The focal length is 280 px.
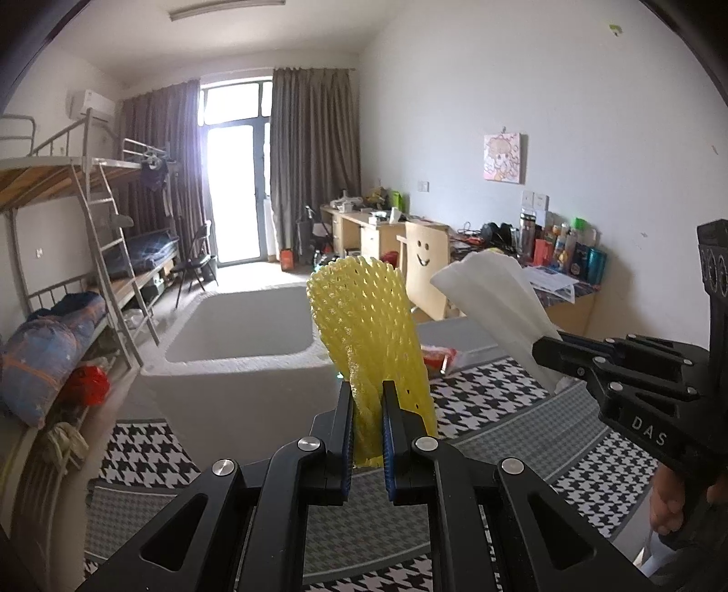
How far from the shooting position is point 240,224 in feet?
11.098

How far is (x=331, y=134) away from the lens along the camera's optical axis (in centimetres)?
312.5

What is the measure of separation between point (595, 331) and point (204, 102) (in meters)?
4.561

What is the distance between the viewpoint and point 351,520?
226 mm

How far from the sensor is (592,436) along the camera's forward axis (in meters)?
0.282

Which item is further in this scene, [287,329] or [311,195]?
[311,195]

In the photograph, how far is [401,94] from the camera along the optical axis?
6.720 feet

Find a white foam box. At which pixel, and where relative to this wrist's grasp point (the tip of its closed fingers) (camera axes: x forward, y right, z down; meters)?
(236, 364), offset (0.065, -0.098, 0.001)

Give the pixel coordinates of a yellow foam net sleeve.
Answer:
[369, 327]

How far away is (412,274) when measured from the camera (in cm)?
141.7

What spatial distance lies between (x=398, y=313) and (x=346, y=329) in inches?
1.33

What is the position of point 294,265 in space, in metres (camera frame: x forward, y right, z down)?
(3.367, -0.896, -0.640)

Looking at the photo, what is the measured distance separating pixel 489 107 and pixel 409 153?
42.47 inches

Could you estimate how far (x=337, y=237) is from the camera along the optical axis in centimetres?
278.0

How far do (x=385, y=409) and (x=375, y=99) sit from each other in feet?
11.725

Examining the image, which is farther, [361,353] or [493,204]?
[493,204]

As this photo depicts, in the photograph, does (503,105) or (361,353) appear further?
(503,105)

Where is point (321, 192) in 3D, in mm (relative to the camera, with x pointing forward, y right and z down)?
(3447, -598, -1656)

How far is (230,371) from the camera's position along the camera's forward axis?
7.40 inches

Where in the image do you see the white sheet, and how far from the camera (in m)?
(496, 300), 0.173 m
